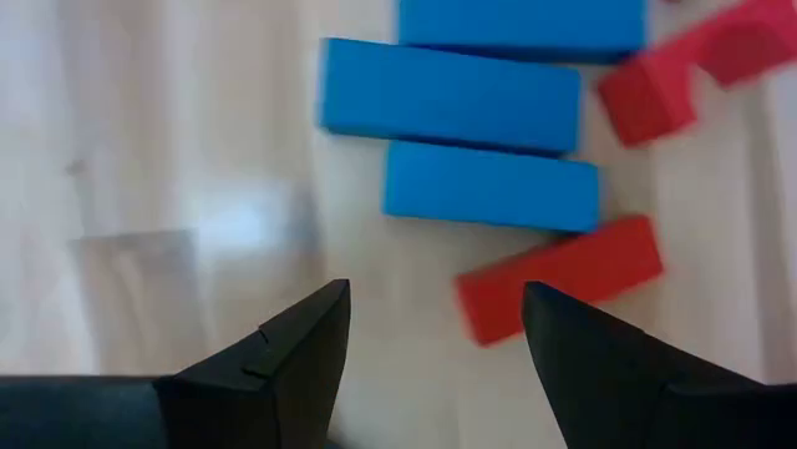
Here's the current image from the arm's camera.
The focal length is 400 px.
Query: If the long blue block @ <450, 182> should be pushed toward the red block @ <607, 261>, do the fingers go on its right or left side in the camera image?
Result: Left.
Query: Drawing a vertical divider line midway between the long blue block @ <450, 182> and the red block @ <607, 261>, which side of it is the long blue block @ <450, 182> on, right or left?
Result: Left.
